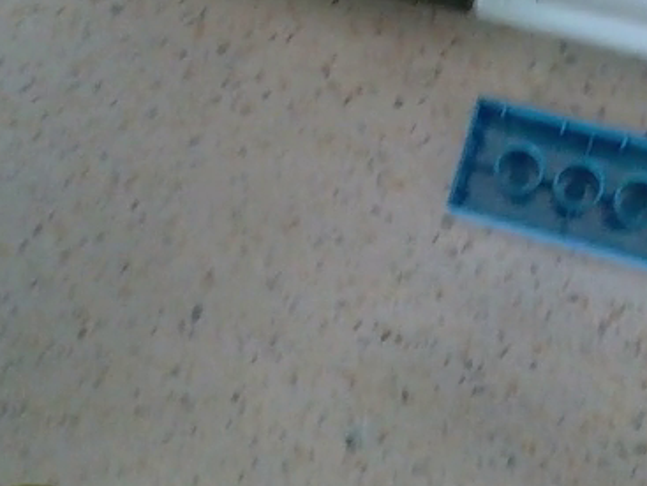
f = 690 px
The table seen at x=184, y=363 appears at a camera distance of 0.226 meters.
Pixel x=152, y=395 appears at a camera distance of 0.228 meters.
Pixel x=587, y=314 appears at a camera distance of 0.192 meters.
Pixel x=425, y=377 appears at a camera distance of 0.204 meters.
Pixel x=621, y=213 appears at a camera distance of 0.171 meters.
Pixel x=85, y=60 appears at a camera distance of 0.242 meters.
